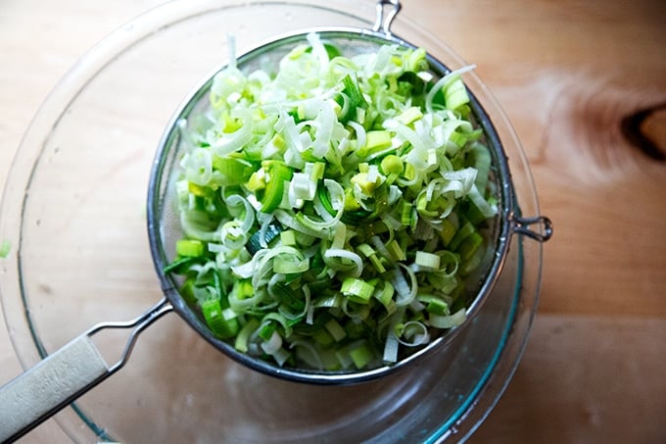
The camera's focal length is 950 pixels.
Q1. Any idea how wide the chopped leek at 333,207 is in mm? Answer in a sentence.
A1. The span of the chopped leek at 333,207 from edge to edge is 185 mm.

